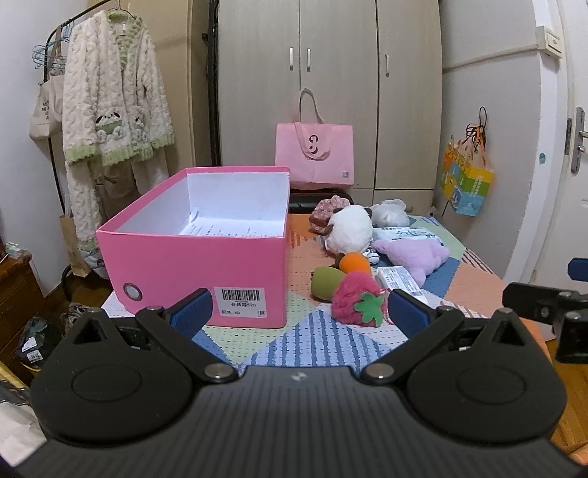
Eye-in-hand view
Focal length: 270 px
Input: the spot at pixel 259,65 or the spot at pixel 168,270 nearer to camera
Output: the spot at pixel 168,270
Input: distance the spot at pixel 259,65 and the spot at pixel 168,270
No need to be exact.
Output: 42 inches
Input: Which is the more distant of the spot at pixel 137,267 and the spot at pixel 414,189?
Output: the spot at pixel 414,189
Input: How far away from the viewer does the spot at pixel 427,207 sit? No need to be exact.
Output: 53 inches
